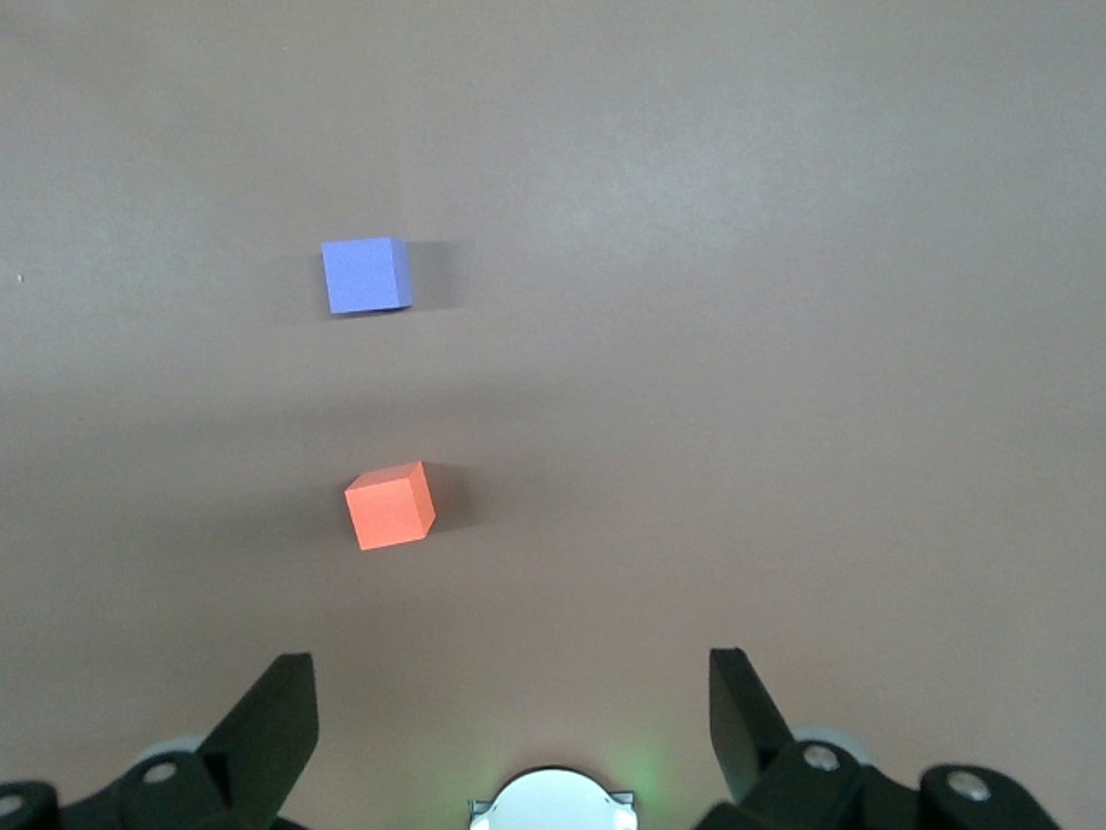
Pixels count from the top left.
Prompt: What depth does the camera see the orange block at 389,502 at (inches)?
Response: About 24.2 inches from the camera.

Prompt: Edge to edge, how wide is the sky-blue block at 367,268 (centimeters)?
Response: I'd say 7.1 centimeters.

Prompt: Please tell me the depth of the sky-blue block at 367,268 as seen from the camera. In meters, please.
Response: It's about 0.570 meters away.

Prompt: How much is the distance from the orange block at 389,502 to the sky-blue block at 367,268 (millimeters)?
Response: Roughly 210 millimeters.

